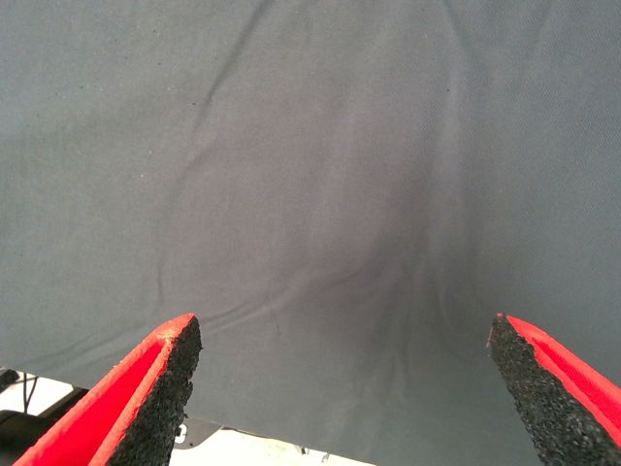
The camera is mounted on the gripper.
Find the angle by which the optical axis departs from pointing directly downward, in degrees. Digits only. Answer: 14
